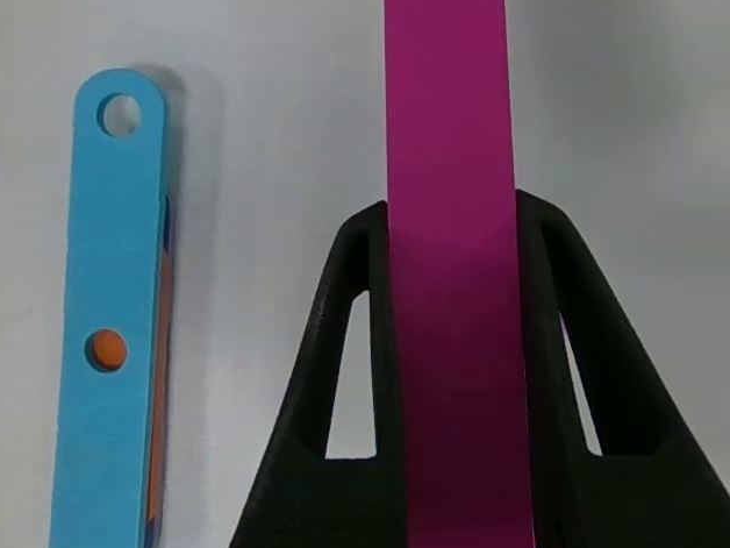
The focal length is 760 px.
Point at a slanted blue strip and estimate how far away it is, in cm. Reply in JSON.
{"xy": [114, 220], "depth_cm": 16.0}
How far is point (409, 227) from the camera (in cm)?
12.2
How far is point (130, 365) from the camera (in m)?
0.160
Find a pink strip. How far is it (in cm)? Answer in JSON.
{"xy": [450, 158], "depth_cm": 12.3}
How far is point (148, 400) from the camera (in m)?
0.161
